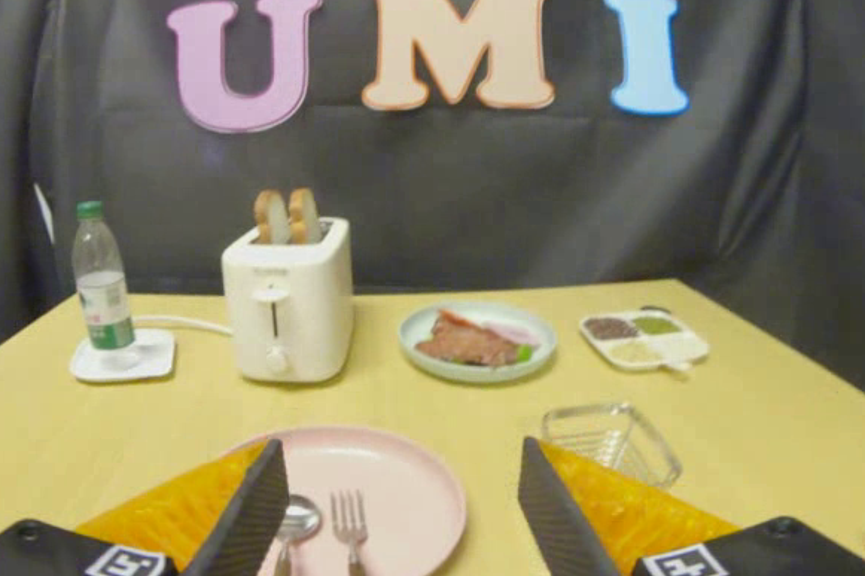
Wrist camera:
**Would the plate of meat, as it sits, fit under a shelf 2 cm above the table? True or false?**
False

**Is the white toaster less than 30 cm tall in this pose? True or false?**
True

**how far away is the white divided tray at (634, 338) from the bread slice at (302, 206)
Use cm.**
47.5 cm

